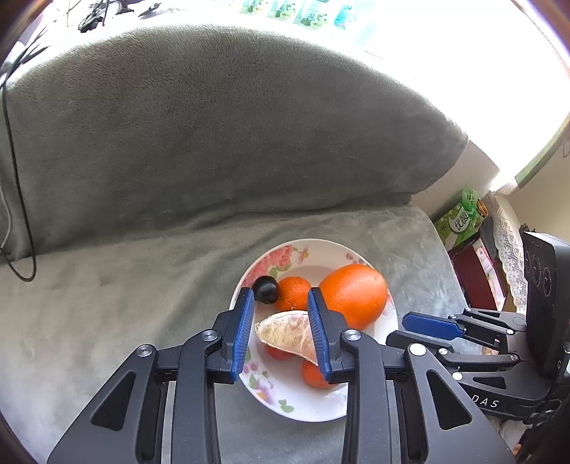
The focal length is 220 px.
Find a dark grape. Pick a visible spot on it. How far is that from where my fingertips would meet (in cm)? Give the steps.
Where the fingertips would meet: pixel (280, 294), depth: about 13.1 cm
Dark grape: pixel (265, 290), depth: about 17.5 cm
Ahead = object depth - fingertip depth = 17.5 - 13.1 = 4.4 cm
Right of the fingertips: about -1.2 cm
Down from the fingertips: about 0.8 cm
Straight-line distance = sqrt(ahead^2 + right^2 + down^2) = sqrt(4.4^2 + (-1.2)^2 + 0.8^2) = 4.6 cm
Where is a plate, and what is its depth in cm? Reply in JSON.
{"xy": [321, 246], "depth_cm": 22.6}
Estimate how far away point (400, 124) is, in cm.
19.4
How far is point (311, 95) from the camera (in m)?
0.144
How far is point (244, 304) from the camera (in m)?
0.103
